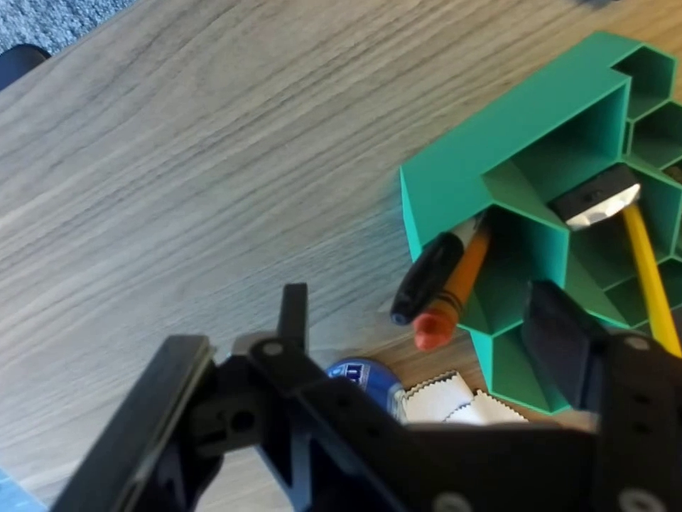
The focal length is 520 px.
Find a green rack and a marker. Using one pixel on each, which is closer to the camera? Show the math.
Green rack: at (592, 114), depth ≈ 20.3 cm
Marker: at (428, 274), depth ≈ 17.5 cm
Compare the depths: 17.5 < 20.3
Closer to the camera: marker
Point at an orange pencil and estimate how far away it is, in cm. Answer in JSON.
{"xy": [434, 324], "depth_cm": 18.4}
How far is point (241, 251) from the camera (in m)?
0.294
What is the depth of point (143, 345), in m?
0.332
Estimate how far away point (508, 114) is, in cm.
22.4
